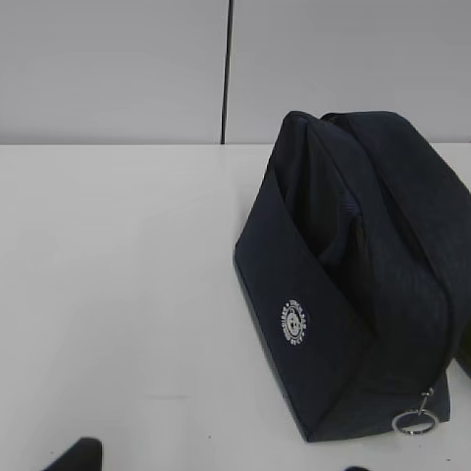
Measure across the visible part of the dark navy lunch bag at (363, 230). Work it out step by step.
Physical size ≈ 25.8 cm
Opposite edges: (363, 112), (363, 437)
Size in pixels = 437 − 112 = 325 px
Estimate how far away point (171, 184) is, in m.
0.58
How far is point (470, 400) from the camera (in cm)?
40.2
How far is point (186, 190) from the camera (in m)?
0.57
